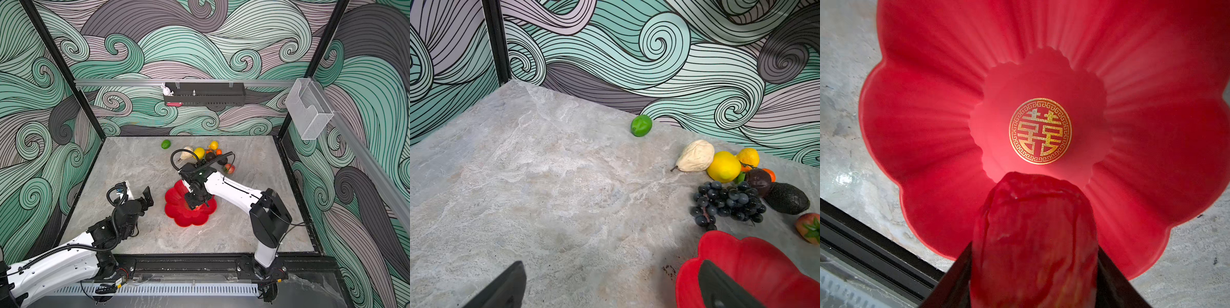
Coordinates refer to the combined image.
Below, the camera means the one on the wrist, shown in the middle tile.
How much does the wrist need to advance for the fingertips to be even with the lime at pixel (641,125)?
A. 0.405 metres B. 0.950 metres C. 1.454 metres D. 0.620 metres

A

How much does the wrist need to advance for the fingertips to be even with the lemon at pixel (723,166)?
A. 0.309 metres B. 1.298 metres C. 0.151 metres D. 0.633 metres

A

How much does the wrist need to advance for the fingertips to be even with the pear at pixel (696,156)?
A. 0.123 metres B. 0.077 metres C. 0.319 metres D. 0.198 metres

C

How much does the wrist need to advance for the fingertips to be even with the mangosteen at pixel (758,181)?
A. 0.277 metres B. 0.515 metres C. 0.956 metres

A

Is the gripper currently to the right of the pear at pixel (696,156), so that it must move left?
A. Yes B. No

B

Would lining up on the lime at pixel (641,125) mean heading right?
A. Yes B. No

A

